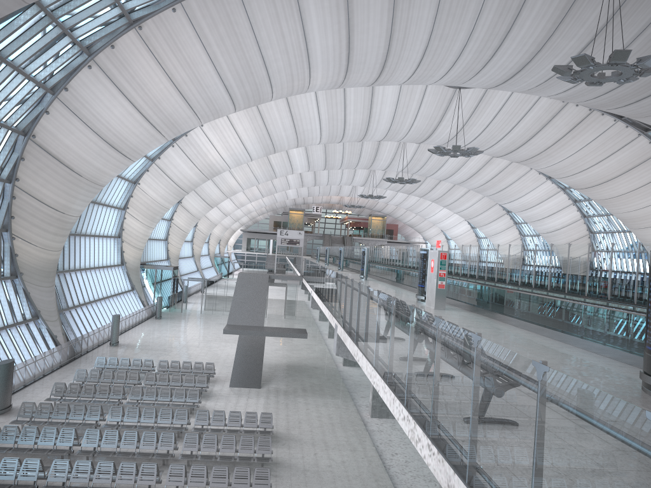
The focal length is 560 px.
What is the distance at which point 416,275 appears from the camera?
2490 centimetres

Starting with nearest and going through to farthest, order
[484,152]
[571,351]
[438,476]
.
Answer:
1. [438,476]
2. [571,351]
3. [484,152]

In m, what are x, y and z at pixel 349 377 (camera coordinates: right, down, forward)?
(1.30, 7.09, 30.02)

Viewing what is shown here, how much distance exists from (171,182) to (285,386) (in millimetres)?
24092

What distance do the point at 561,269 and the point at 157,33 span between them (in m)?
18.5

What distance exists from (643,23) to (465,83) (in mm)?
9900

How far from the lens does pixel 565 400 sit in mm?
2711

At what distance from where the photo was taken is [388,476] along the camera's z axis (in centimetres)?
1696

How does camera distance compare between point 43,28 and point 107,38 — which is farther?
point 107,38

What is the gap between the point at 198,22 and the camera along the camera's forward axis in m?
23.8

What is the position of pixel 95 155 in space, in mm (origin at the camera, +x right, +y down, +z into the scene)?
(-11160, -4306, 27376)

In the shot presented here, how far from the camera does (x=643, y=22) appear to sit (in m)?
26.0

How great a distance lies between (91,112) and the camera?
25.4 metres

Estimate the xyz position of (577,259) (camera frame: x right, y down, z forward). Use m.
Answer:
(6.48, 0.40, 14.50)

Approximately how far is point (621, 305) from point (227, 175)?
176 feet

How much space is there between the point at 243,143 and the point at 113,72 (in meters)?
20.7

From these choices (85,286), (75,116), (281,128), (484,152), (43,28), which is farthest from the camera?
(484,152)

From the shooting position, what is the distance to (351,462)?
17563 millimetres

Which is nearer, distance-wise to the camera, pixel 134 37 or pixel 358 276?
pixel 134 37

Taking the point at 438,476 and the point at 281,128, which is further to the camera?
the point at 281,128

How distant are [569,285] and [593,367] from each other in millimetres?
6221

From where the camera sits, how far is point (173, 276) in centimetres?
5176

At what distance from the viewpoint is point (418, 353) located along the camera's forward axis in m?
5.48
